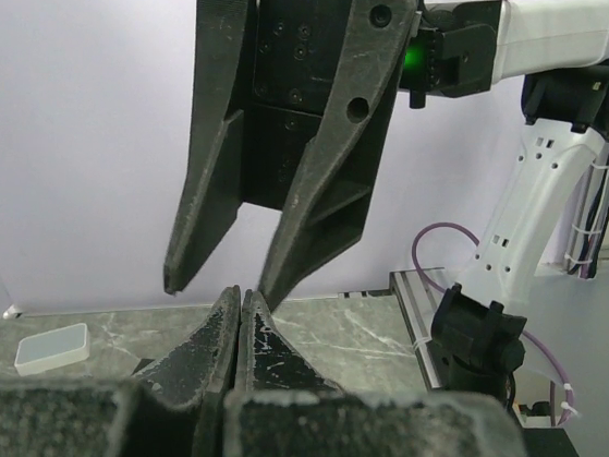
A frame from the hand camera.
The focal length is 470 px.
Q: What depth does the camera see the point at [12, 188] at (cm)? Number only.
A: 74.4
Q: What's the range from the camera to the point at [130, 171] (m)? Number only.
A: 0.741
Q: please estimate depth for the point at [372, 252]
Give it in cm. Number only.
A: 82.3
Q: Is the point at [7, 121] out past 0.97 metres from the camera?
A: No
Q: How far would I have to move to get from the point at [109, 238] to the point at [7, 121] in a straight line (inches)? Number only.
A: 9.5
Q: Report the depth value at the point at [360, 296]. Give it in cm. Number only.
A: 79.9
